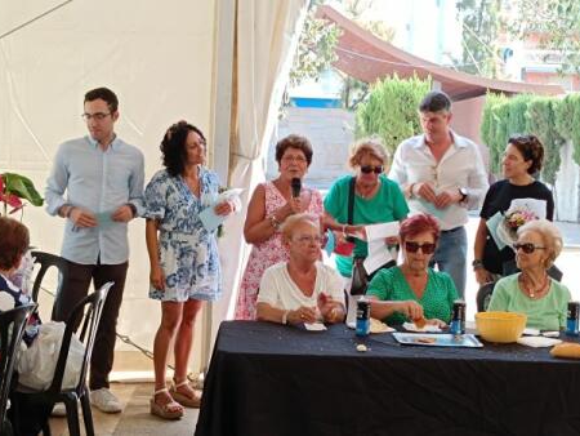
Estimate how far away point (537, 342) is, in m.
3.105
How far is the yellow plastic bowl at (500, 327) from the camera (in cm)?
309.8
